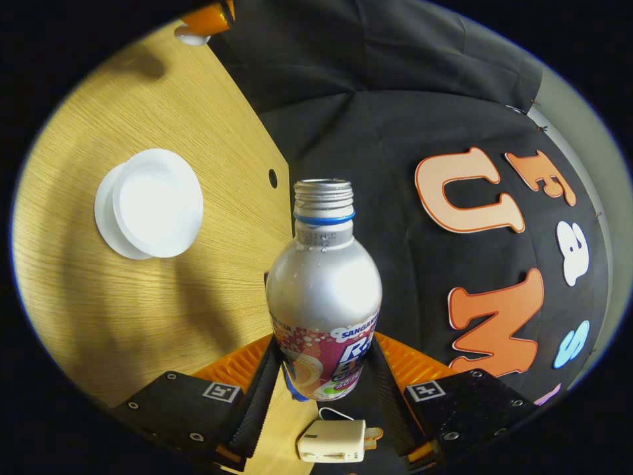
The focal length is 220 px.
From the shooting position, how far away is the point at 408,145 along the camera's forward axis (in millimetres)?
622

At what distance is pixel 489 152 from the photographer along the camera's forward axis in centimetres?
52.7

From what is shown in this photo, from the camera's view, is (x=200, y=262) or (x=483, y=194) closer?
(x=200, y=262)

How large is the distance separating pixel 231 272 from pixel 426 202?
1.757 feet

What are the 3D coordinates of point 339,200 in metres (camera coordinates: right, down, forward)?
(0.010, -0.018, 0.089)

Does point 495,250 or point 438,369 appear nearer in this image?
point 438,369

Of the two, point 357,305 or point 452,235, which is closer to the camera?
point 357,305

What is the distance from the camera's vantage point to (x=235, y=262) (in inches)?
13.77

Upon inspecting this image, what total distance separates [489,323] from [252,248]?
60.7 cm

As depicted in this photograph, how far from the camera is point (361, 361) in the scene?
0.383ft

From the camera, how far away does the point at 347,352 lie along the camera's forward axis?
0.100 m

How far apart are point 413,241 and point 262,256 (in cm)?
38.3

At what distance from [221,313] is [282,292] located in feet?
0.772

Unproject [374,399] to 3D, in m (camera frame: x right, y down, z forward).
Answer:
(0.157, 0.507, 0.405)

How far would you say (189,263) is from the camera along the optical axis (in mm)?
243

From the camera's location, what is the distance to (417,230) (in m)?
0.530

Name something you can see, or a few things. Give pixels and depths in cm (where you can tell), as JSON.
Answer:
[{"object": "cord", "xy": [335, 411]}, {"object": "bottle", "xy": [324, 290], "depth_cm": 8.8}, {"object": "teacup", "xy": [156, 202]}]

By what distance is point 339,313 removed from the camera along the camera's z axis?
88 millimetres
